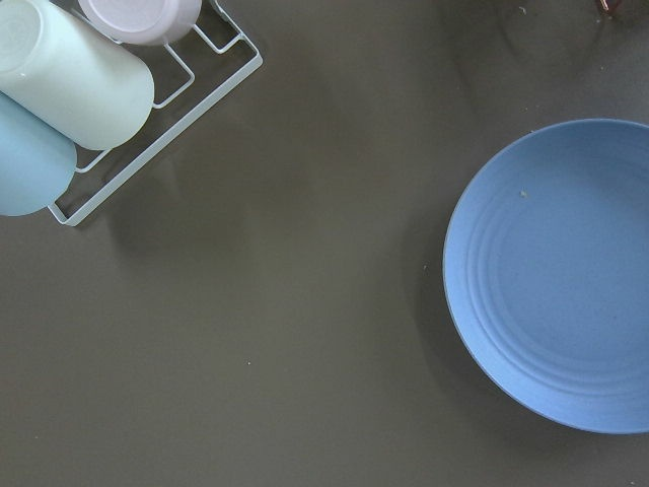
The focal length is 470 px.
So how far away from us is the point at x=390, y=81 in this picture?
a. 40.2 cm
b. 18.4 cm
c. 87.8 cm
a
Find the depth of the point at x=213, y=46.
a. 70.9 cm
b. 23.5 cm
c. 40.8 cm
c
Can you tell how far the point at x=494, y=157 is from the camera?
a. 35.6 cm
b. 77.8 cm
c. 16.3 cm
a
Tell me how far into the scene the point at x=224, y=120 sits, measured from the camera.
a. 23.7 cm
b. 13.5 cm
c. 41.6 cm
c
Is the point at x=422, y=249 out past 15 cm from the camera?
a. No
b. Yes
b
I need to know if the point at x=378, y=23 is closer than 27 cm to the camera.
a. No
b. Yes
a
